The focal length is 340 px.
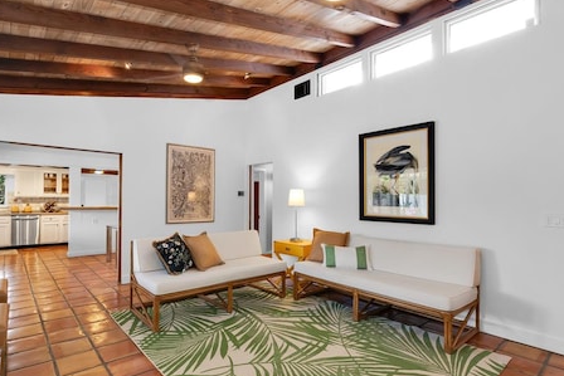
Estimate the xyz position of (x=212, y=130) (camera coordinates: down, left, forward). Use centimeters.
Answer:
(-101, 126, 583)

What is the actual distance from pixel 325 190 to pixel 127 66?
313 cm

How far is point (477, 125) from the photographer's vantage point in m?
3.52

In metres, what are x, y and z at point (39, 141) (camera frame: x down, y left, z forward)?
(-0.61, 3.18, 4.08)

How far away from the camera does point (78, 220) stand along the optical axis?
681 centimetres

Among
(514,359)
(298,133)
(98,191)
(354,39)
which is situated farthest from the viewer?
(98,191)

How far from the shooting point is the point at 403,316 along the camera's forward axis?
3782 millimetres

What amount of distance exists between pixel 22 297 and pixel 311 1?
15.4 ft

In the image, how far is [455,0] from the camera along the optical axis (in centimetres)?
350

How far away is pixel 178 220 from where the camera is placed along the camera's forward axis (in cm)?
532

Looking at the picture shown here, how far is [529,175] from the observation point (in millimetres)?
3229

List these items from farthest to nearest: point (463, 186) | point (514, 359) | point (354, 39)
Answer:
point (354, 39)
point (463, 186)
point (514, 359)

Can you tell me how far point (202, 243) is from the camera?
153 inches

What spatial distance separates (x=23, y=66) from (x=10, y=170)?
5617mm

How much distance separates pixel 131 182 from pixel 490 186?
447 cm

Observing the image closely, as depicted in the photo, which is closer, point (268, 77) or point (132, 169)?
point (132, 169)

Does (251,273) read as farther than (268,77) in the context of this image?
No

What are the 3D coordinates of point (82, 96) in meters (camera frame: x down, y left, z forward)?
(-1.29, 2.81, 4.46)

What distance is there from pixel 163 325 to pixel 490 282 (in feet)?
10.6

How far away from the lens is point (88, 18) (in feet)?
9.60

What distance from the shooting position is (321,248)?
432cm

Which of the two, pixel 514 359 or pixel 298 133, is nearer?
pixel 514 359

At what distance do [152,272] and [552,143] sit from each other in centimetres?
395
